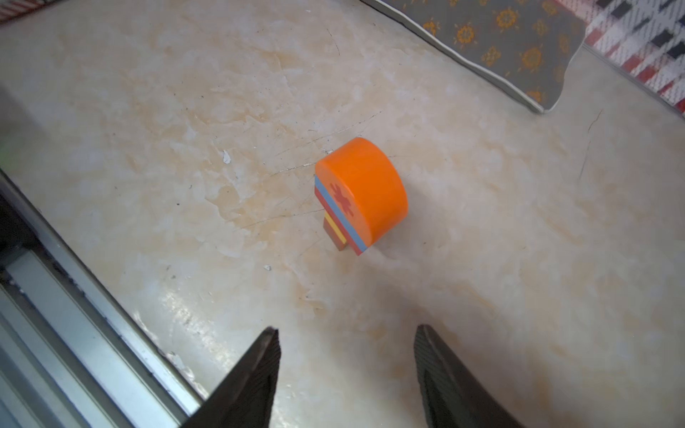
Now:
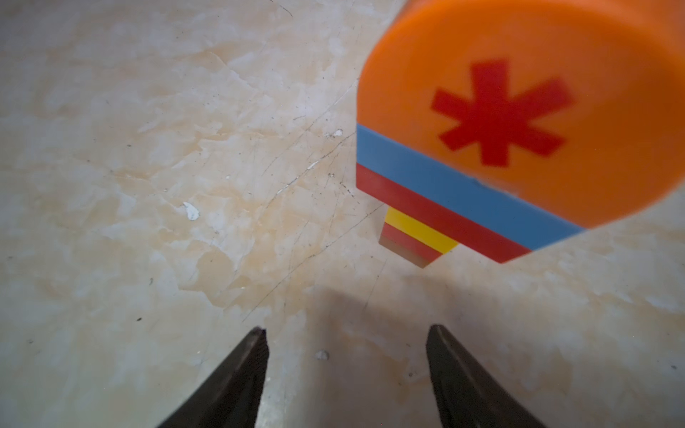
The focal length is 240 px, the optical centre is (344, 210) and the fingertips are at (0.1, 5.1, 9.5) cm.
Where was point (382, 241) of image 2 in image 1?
[324, 227]
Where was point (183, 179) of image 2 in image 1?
[228, 135]
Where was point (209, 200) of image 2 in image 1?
[239, 156]
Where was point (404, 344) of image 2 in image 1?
[311, 282]
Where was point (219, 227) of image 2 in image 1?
[239, 174]
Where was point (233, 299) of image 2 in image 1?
[232, 218]
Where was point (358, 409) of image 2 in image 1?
[274, 300]
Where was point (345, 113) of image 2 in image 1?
[340, 141]
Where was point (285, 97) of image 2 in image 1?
[310, 112]
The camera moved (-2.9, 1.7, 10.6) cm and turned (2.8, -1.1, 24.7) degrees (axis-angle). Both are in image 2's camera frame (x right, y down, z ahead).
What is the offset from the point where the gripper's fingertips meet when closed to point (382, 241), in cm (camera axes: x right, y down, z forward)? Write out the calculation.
Match in image 1: (324, 227)
Lens distortion: small
Without the rotation = (324, 227) rotated by (-2.8, 1.1, -24.7) degrees = (340, 244)
Parallax in x = 340 - 382 = -42 px
Pixels from centre = 340 - 344 = -4 px
Depth = (focal length · move right - pixels from centre · move ahead) / parallax = (240 · (-2.9) - (-4) · 10.6) / (-42) = (-696 - (-42.4)) / (-42) = -653.6 / (-42) = 15.6 cm
Right of the camera = (x - centre x) · depth / focal length = (382 - 344) · 15.6 / 240 = 2.5 cm
Down from the camera = (y - centre y) · depth / focal length = (241 - 210) · 15.6 / 240 = 2.0 cm
Offset = (right, down, depth) - fingertips = (2.5, 2.0, 15.6) - (0.1, 5.1, 9.5) = (2.4, -3.1, 6.1) cm
Between the fingers? no
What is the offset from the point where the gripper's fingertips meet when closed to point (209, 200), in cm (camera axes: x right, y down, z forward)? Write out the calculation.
Match in image 1: (239, 156)
Lens distortion: small, but non-square pixels can throw off triangulation
Depth ≈ 17.2 cm
Right of the camera = (x - centre x) · depth / focal length = (209 - 344) · 17.2 / 240 = -9.7 cm
Down from the camera = (y - centre y) · depth / focal length = (200 - 210) · 17.2 / 240 = -0.7 cm
Offset = (right, down, depth) - fingertips = (-9.7, -0.7, 17.2) - (0.1, 5.1, 9.5) = (-9.8, -5.8, 7.7) cm
Between the fingers? no
